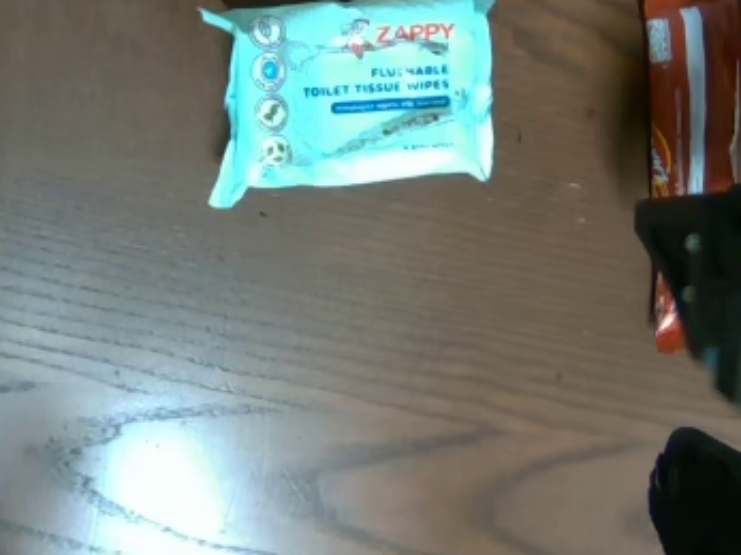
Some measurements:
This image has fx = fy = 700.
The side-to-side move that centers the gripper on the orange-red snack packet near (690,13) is 0.18 m to the right.
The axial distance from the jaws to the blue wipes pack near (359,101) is 0.20 m.
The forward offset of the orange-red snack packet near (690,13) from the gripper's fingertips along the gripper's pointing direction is 0.27 m.
